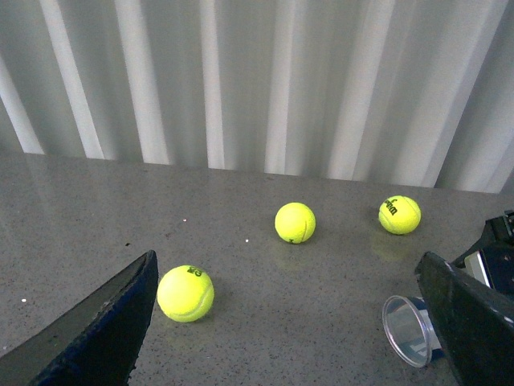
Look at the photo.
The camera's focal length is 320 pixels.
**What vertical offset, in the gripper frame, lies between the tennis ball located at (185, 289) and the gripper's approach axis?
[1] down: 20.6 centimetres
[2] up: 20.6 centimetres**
[1] down: 20.6 centimetres

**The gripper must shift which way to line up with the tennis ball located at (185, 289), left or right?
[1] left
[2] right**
[1] left

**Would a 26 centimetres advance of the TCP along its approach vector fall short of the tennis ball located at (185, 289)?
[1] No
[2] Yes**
[1] No

